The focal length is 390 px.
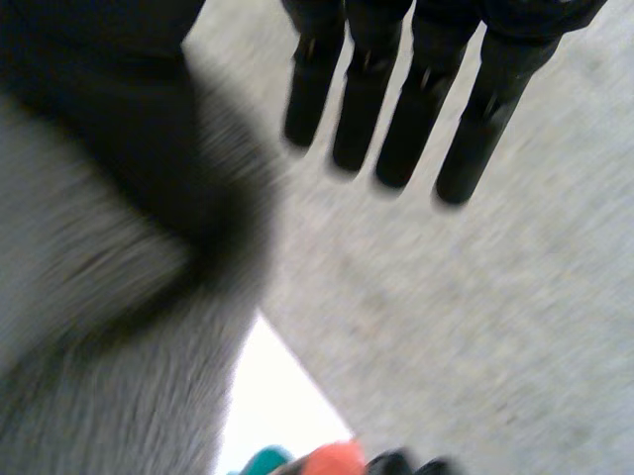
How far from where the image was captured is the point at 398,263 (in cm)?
56.1

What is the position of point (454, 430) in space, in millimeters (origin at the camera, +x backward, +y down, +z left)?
(-567, 288, -206)

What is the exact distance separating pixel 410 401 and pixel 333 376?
0.391ft

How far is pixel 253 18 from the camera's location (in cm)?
56.9

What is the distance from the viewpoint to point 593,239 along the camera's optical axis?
1.665 feet

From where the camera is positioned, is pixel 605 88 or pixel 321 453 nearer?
pixel 321 453

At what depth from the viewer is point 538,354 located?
53.4cm

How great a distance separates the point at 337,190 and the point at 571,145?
0.312m

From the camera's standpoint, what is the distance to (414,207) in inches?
21.61

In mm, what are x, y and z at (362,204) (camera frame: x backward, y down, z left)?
(-563, -43, -70)

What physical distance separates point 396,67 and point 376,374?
0.442m

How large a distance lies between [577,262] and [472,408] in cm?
25.0

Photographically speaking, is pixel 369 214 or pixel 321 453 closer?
pixel 321 453

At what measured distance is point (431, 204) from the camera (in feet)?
1.786

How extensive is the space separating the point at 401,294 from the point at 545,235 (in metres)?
0.207

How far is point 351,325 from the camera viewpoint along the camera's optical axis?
583mm

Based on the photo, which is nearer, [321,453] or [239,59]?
[321,453]

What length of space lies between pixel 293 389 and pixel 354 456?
0.258 meters

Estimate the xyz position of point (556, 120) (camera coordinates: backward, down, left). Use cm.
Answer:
(-50.3, -14.9, -31.6)

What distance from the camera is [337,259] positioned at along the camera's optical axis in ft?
1.896

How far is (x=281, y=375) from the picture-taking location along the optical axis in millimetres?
542
